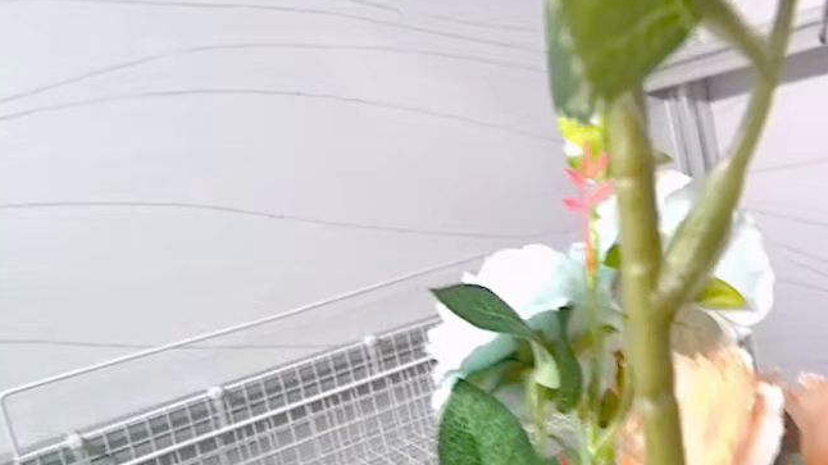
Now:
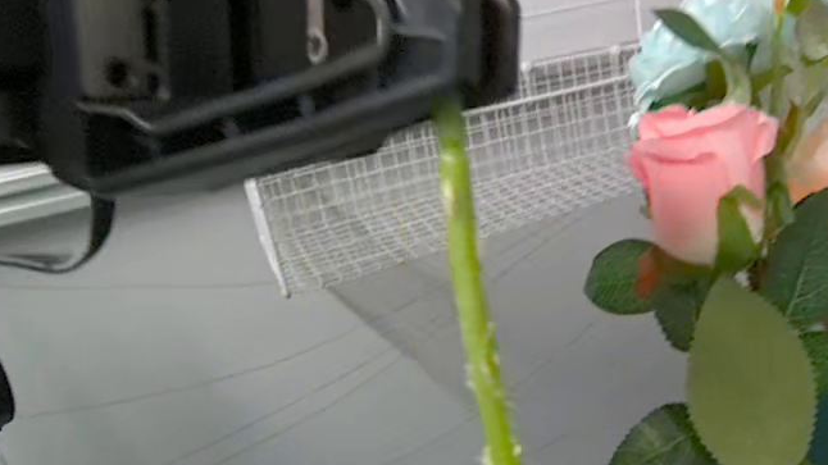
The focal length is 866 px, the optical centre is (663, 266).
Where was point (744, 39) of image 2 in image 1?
[555, 302]
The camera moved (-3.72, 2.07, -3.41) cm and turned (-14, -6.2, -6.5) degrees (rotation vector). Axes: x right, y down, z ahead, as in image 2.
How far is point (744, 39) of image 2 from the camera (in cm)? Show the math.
Same point in image 1: (555, 302)
Lens distortion: small, but non-square pixels can throw off triangulation
Depth by eye ~ 34.0 cm
